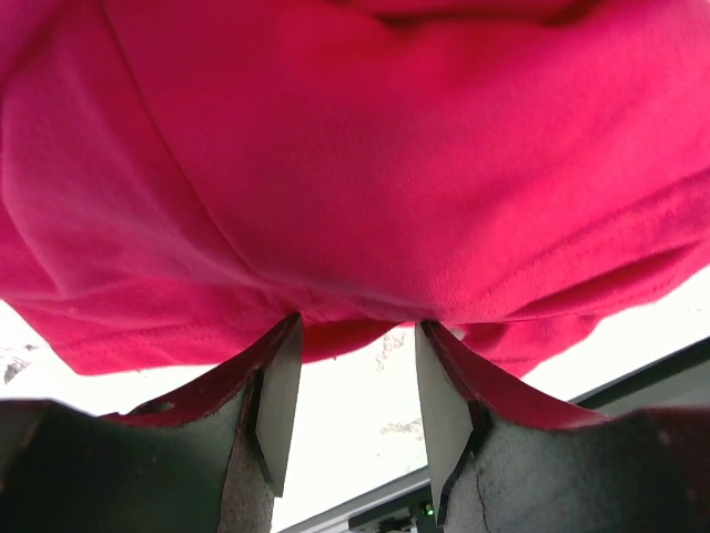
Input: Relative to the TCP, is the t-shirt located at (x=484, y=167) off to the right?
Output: Yes
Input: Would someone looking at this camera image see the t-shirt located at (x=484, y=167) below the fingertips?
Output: No
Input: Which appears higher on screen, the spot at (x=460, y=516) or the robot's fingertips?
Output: The robot's fingertips
